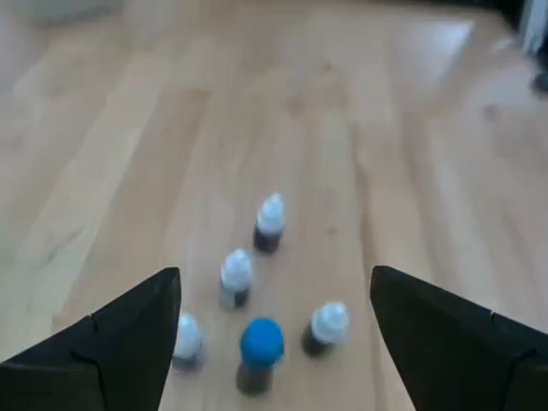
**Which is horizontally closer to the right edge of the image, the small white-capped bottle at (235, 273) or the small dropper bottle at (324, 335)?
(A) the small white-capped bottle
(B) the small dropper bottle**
B

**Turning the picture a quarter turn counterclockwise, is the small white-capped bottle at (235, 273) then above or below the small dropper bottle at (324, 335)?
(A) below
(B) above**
A

